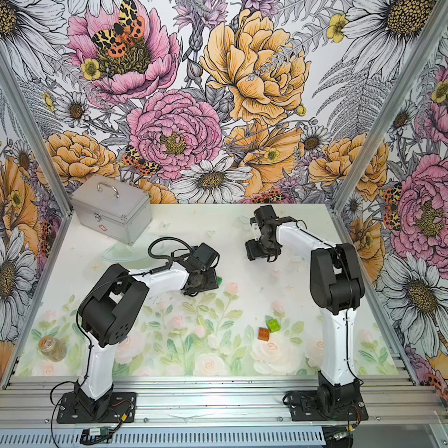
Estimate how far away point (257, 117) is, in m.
0.971
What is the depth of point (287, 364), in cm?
83.6
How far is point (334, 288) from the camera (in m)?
0.592
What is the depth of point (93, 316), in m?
0.529
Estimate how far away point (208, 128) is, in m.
0.994
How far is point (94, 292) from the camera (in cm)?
54.4
